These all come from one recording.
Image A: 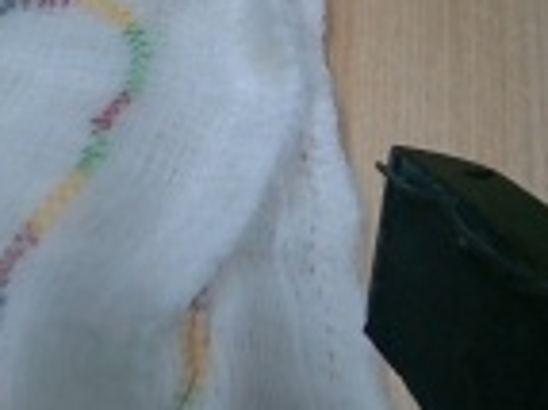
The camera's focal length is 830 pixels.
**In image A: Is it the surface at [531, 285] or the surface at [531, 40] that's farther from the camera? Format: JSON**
{"estimate": "surface at [531, 40]"}

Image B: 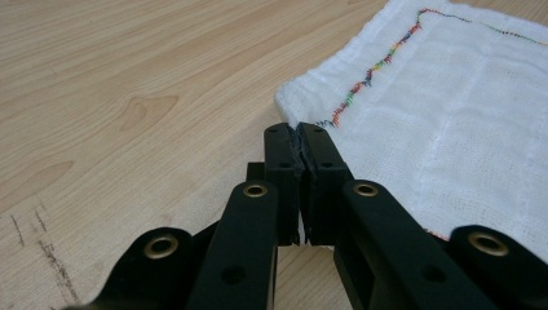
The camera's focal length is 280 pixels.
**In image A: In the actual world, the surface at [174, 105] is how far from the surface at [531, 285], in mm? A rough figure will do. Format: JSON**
{"estimate_mm": 84}

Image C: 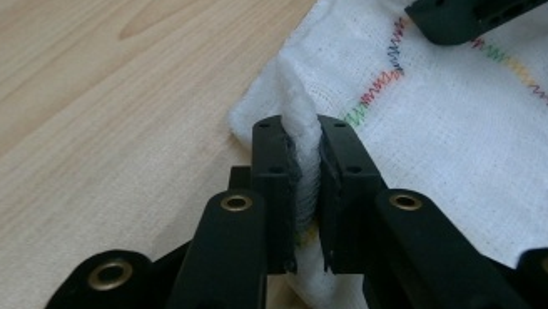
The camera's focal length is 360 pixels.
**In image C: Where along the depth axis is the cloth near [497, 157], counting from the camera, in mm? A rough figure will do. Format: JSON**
{"estimate_mm": 106}

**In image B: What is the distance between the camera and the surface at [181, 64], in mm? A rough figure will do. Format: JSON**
{"estimate_mm": 191}

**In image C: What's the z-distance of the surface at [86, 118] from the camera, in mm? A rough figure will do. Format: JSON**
{"estimate_mm": 118}

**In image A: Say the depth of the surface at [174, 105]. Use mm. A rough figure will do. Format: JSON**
{"estimate_mm": 152}

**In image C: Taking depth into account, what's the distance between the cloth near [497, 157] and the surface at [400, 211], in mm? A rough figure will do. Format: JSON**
{"estimate_mm": 58}

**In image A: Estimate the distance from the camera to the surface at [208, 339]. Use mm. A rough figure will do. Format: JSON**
{"estimate_mm": 140}

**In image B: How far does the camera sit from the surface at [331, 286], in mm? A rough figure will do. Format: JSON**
{"estimate_mm": 122}

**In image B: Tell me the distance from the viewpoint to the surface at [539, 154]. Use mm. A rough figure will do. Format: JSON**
{"estimate_mm": 171}

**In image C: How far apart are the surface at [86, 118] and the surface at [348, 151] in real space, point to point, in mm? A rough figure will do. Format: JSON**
{"estimate_mm": 86}

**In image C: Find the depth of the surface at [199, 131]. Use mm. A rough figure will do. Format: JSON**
{"estimate_mm": 119}

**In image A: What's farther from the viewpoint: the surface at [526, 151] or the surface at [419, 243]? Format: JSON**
{"estimate": "surface at [526, 151]"}

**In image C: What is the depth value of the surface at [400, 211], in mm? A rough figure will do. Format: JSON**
{"estimate_mm": 68}

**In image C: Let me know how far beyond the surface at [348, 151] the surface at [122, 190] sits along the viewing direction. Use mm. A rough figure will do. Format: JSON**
{"estimate_mm": 25}

